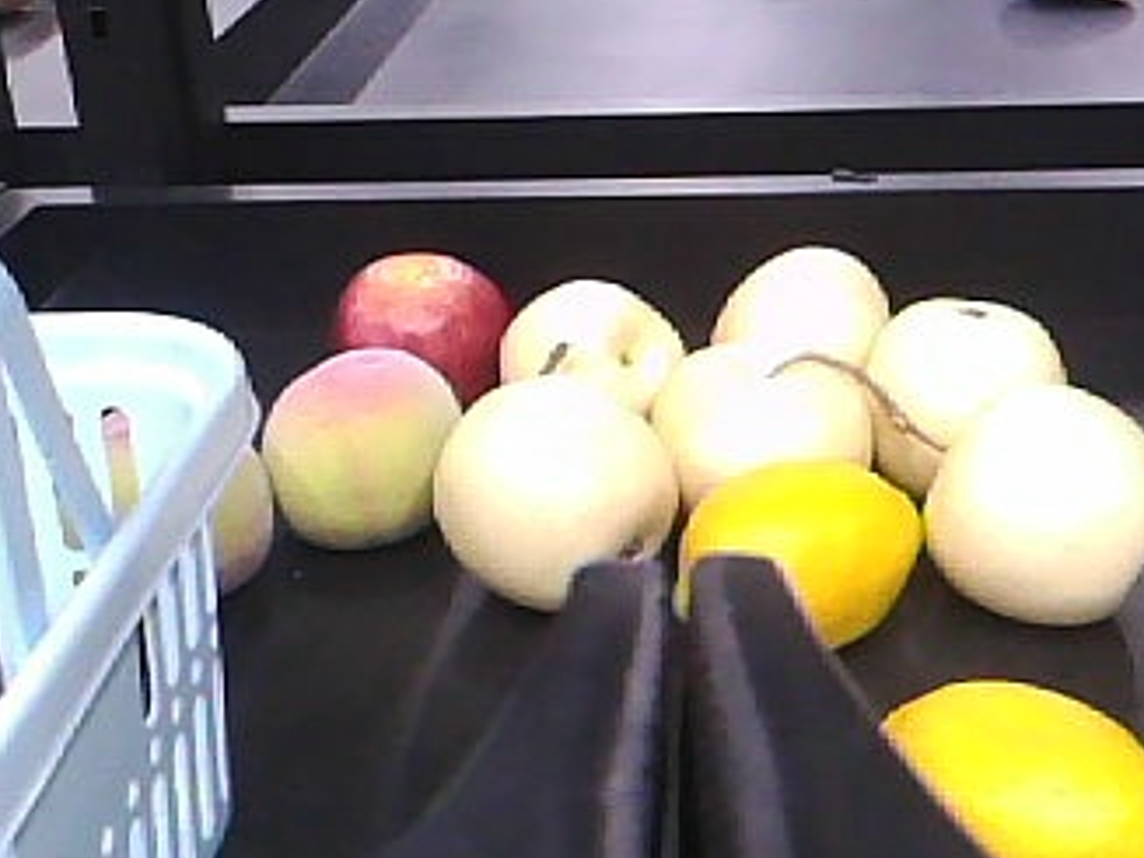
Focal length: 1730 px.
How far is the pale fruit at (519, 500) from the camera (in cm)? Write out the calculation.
Physical size ≈ 8.0 cm
Endpoints: (445, 540), (649, 431)
Size in pixels = √((649 − 445)² + (540 − 431)²) = 231 px
Depth = focal length × physical size / size in pixels = 1730 × 8.0 / 231 = 59.9 cm
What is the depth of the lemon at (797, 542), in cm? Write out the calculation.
Physical size ≈ 7.5 cm
Endpoints: (693, 512), (908, 574)
Size in pixels = √((908 − 693)² + (574 − 512)²) = 224 px
Depth = focal length × physical size / size in pixels = 1730 × 7.5 / 224 = 57.9 cm
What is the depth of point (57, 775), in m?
0.372
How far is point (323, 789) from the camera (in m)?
0.536
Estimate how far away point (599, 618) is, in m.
0.106
